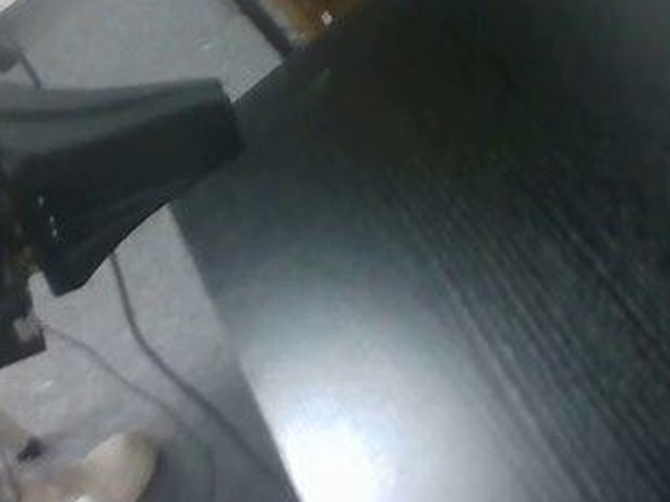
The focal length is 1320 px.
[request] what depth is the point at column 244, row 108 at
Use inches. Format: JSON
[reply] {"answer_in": 29.4}
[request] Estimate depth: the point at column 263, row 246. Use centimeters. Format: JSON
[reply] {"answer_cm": 64.5}
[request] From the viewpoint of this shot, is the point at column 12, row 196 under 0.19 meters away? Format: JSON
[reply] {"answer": false}
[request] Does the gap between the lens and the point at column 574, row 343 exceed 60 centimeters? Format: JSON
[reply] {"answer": false}
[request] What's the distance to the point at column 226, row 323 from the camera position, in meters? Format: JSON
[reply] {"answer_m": 0.624}
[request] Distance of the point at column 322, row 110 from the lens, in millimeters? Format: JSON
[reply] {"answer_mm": 698}
